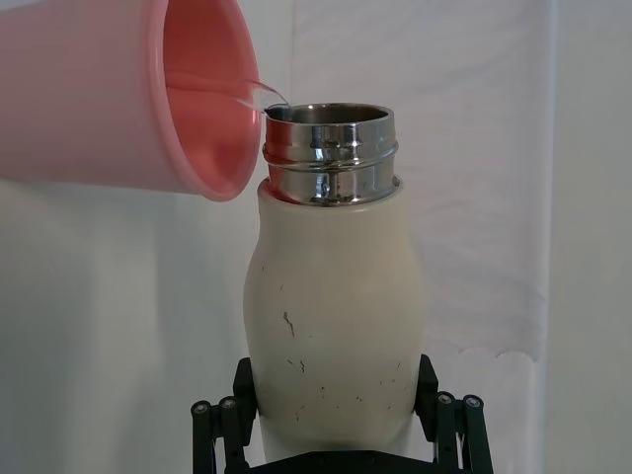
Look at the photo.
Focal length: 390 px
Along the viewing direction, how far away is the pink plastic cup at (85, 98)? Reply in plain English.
Around 93 millimeters.
